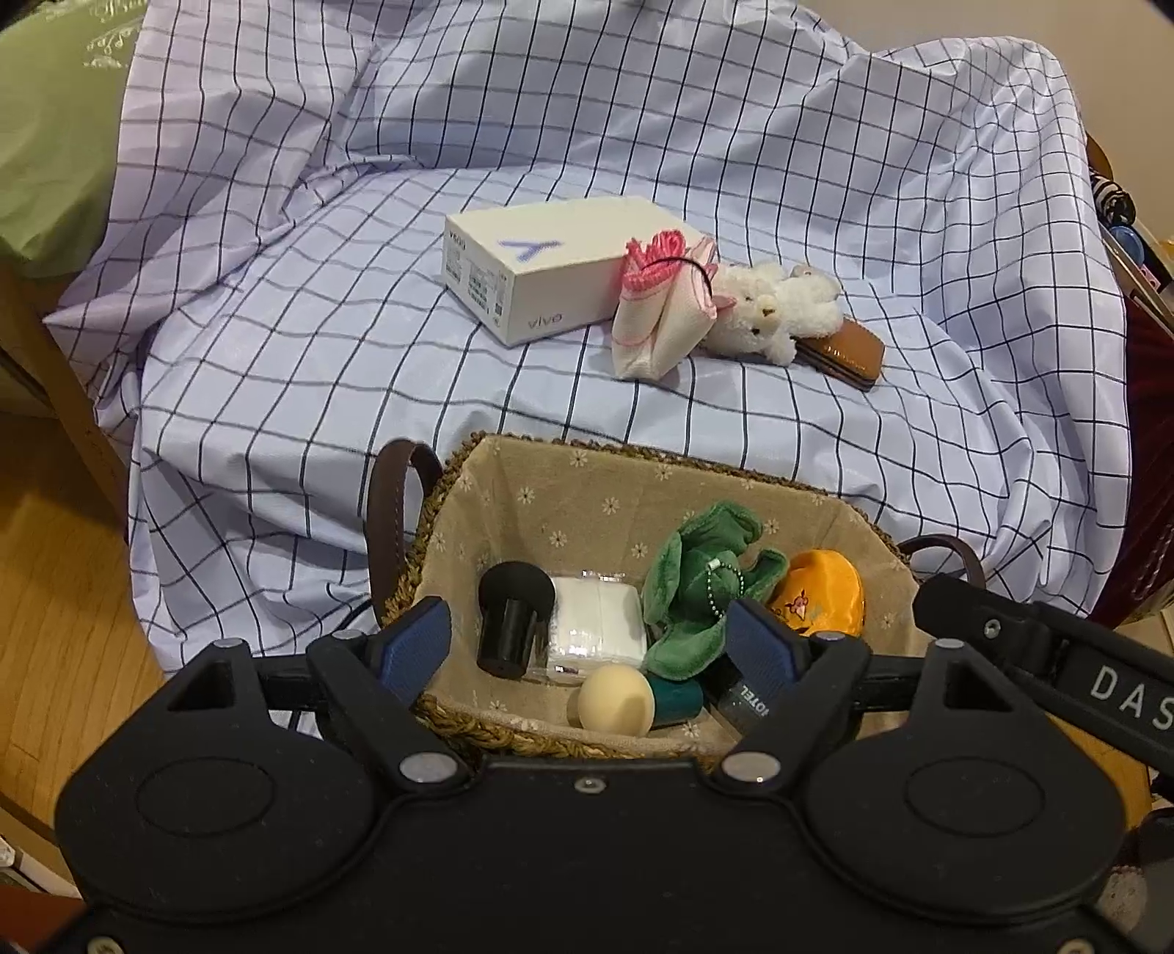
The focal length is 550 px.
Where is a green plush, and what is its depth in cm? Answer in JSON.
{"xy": [674, 594], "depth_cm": 24.6}
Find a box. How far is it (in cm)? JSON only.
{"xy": [536, 269], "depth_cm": 29.5}
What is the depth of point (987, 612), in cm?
11.6
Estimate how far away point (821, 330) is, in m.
0.355
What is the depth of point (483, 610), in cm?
25.6
